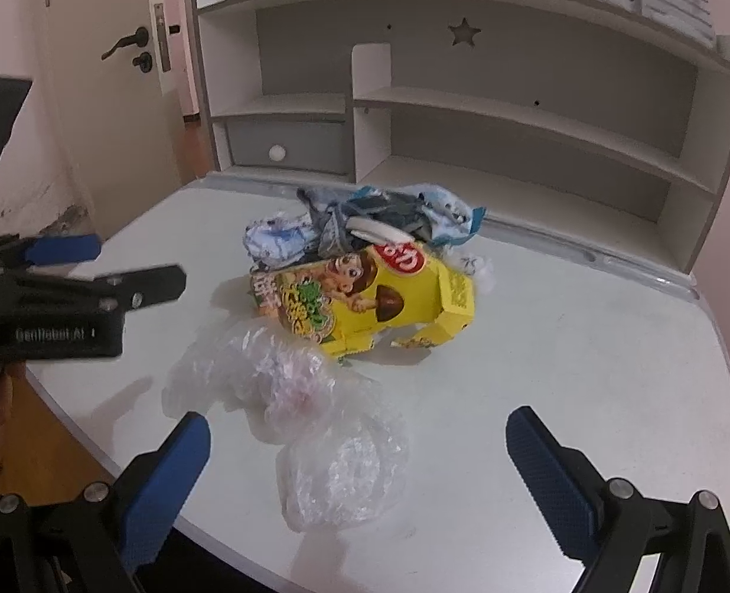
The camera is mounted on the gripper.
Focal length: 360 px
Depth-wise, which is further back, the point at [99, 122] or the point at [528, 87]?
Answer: the point at [99, 122]
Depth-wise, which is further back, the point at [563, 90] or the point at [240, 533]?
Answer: the point at [563, 90]
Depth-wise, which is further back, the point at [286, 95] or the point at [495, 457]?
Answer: the point at [286, 95]
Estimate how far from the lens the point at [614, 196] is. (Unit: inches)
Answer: 18.6 inches
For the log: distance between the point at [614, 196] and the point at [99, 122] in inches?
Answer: 43.8 inches
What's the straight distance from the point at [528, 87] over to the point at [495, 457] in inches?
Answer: 19.4 inches
